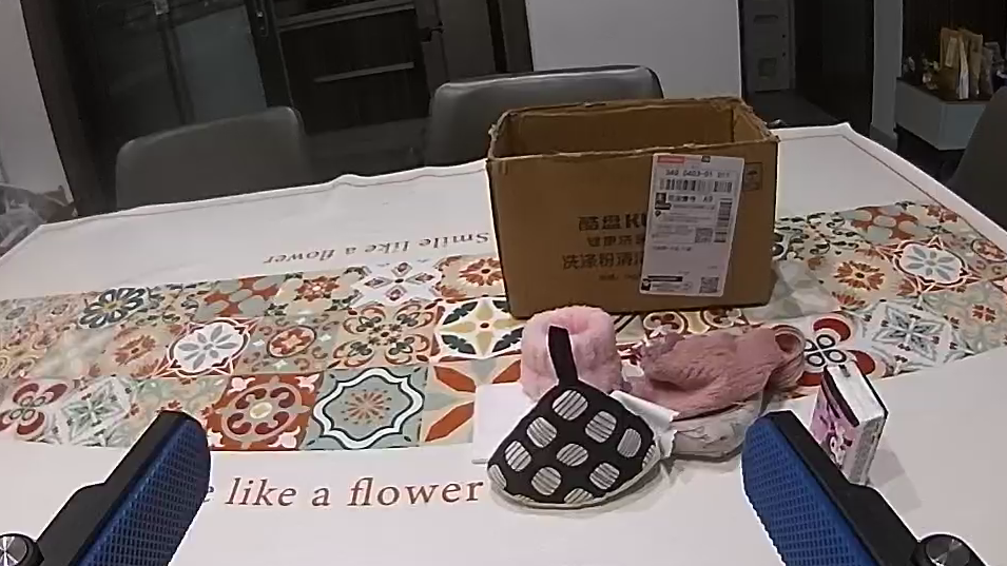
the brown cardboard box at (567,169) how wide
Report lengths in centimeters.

23 centimeters

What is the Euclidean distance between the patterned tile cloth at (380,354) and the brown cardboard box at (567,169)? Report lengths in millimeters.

224 millimeters

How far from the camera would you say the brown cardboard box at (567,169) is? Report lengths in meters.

0.50 meters

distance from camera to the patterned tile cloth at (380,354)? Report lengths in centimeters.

55 centimeters

